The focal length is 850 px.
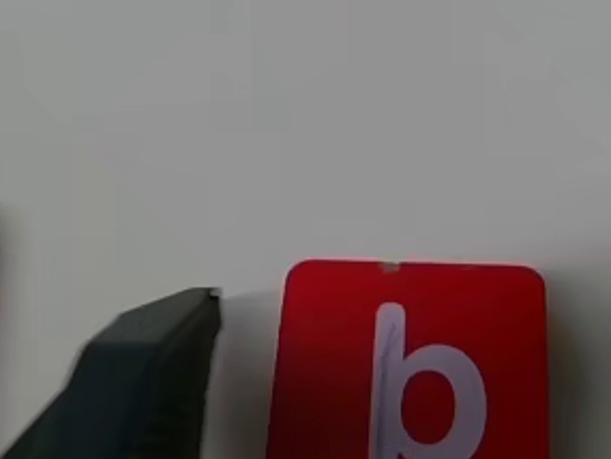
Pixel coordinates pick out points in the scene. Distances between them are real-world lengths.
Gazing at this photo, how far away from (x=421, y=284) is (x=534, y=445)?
2.3cm

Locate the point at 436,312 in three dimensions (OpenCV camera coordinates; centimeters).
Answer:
(1.6, 1.0, 10.0)

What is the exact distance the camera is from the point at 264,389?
112mm

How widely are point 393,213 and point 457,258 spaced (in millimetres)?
11

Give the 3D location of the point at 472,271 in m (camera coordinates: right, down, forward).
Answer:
(0.020, 0.005, 0.101)

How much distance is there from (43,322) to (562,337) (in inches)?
2.75

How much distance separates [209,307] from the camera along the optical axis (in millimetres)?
96

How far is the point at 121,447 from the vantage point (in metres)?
0.07

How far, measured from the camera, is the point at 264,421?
0.361ft

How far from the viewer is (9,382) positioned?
0.372 feet

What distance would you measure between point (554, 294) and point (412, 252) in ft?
0.07

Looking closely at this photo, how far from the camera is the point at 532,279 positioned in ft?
0.33

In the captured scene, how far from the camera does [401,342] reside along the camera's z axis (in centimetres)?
9.9

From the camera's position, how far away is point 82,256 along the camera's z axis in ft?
0.39

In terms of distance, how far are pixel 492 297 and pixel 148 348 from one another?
0.04m

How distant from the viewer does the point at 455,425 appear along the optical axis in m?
0.10

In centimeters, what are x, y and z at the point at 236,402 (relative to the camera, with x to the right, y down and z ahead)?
(-0.9, 2.3, 11.1)
